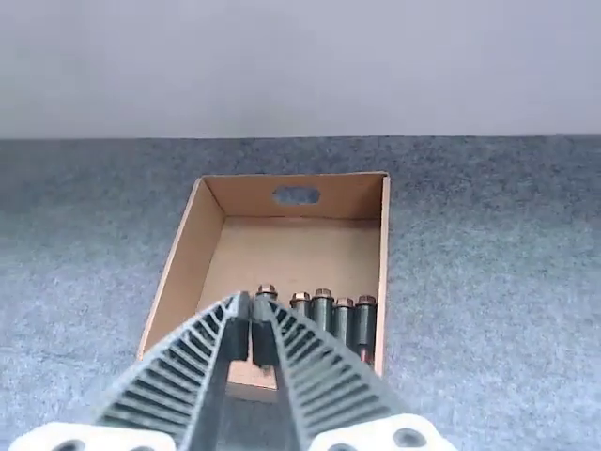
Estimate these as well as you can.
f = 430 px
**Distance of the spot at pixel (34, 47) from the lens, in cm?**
It's about 50 cm away.

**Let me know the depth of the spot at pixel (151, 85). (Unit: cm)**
Estimated at 51 cm.

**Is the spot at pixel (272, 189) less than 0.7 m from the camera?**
Yes.

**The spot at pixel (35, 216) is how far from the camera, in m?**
About 0.56 m.

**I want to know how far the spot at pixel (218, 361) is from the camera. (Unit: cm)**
10 cm.

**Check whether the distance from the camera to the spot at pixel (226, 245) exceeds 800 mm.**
No.

